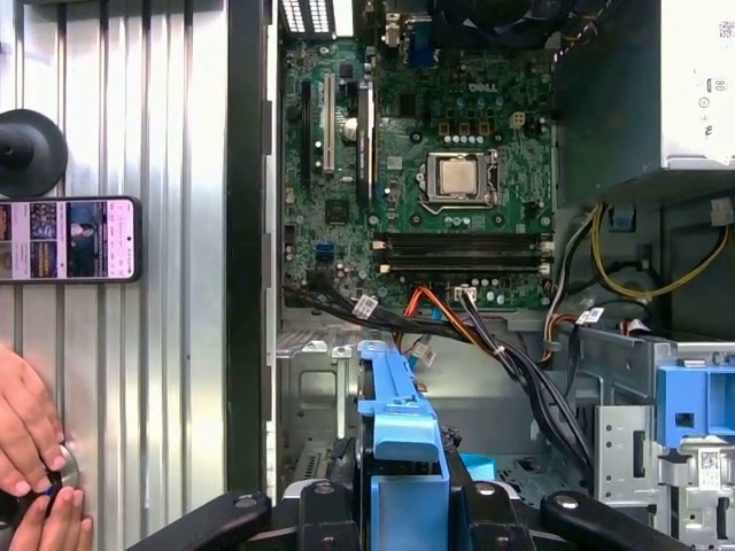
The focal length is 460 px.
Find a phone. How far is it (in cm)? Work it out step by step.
Position in the image: (57, 240)
Edge pixels: (69, 197), (71, 281)
Apparent size = sqrt((71 - 69)**2 + (281 - 197)**2) = 84 px
Actual size ~ 7.7 cm
Depth = focal length * actual size / apparent size = 460 * 7.7 / 84 = 42.2 cm
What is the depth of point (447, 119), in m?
0.412
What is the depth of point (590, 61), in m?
0.359
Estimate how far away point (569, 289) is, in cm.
42.0
